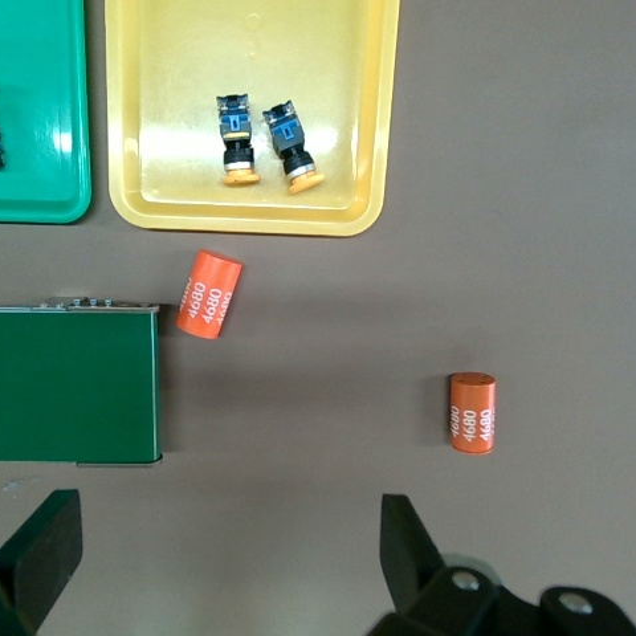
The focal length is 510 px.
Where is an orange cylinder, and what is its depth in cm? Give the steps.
Position in the image: (471, 403)
Edge pixels: (472, 372), (472, 453)
Size in pixels = 453 − 372 = 81 px
True size ≈ 8.7 cm
Distance from the camera = focal length × true size ÷ size in pixels = 510 × 8.7 ÷ 81 = 54.8 cm
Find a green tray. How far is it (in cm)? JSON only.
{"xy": [23, 45], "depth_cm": 48.3}
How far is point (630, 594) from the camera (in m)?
0.642
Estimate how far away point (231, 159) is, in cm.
48.8
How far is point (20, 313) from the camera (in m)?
0.466
